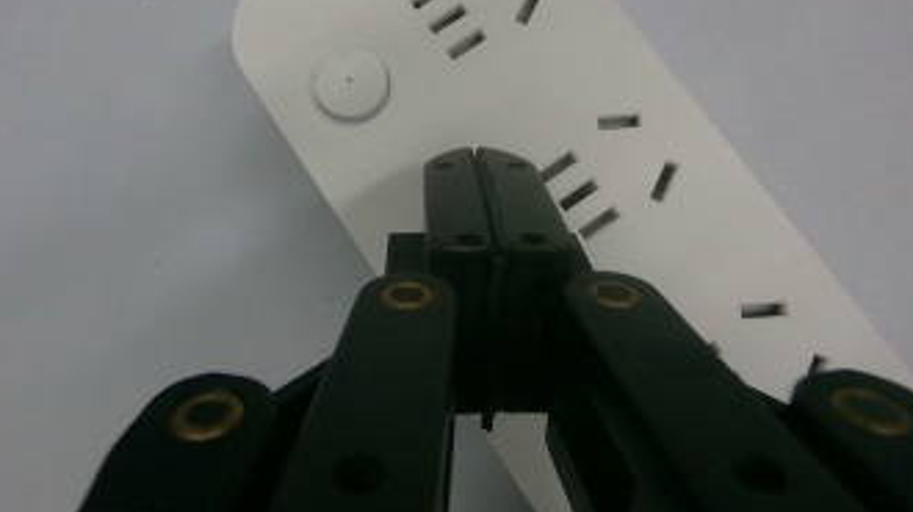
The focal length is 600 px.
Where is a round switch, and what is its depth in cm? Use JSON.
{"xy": [352, 78], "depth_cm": 11.4}
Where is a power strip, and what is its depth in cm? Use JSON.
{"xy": [432, 34], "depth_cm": 11.7}
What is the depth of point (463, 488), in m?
0.133
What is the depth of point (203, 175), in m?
0.147
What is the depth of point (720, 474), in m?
0.050
